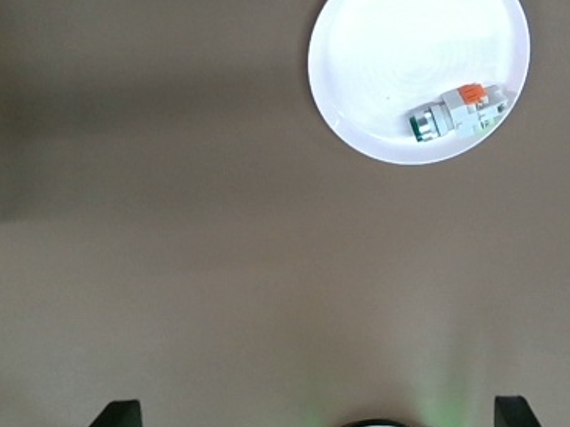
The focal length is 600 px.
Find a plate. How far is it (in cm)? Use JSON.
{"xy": [424, 23], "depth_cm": 49.2}
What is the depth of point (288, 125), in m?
0.532
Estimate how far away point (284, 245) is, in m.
0.595
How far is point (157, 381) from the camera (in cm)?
67.5
